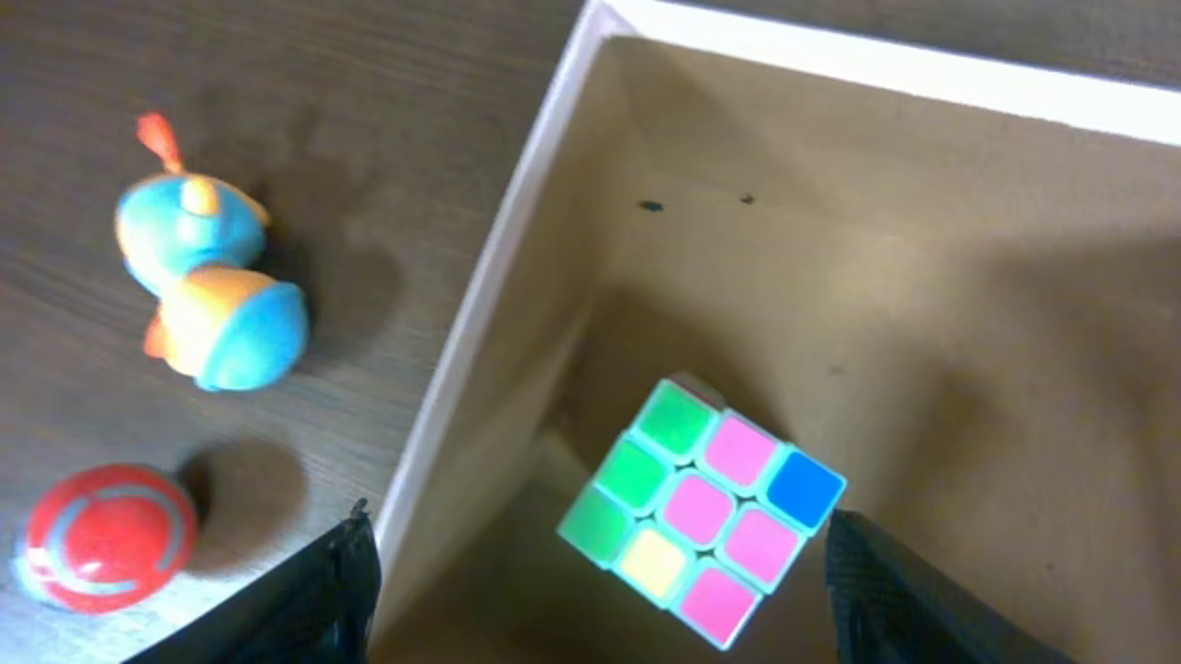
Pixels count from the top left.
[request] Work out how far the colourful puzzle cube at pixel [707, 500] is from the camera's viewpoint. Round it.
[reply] Somewhere near 16 centimetres.
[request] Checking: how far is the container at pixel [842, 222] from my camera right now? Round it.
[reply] About 22 centimetres from the camera.
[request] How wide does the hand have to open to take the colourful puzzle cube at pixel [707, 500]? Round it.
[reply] Around 6 centimetres across.
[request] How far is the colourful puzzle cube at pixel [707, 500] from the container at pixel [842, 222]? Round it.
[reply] They're about 12 centimetres apart.
